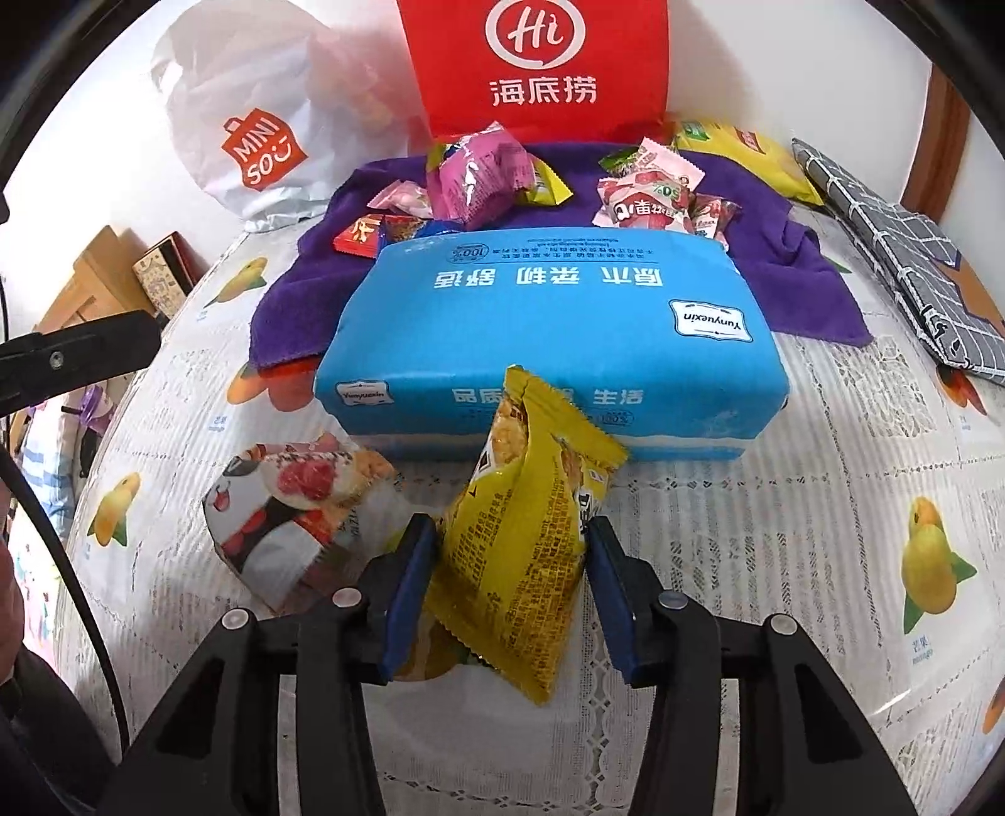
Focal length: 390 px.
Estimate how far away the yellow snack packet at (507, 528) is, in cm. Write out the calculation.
Actual span ≈ 3.7 cm
Edges: (448, 509), (584, 553)
Span in pixels = √((584 - 448)² + (553 - 509)²) = 143 px
Depth = focal length · actual span / span in pixels = 390 · 3.7 / 143 = 10.1 cm
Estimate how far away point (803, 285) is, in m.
0.154
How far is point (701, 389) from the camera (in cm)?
10.1
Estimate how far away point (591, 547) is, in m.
0.099
